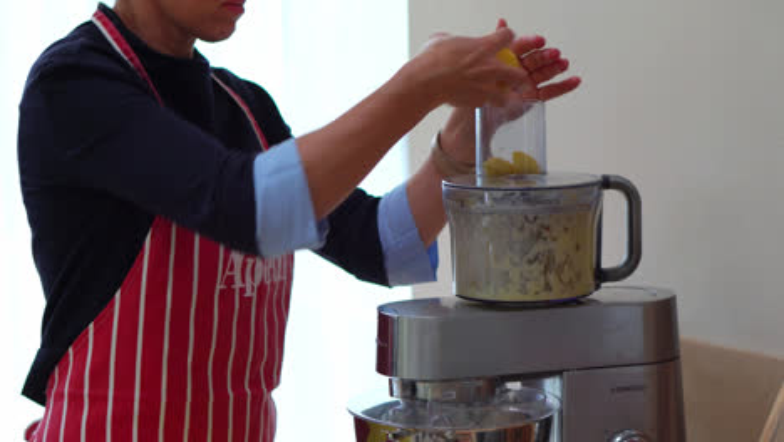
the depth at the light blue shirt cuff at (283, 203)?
The depth is 168.9 centimetres.

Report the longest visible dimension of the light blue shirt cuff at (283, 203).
around 12.0 centimetres

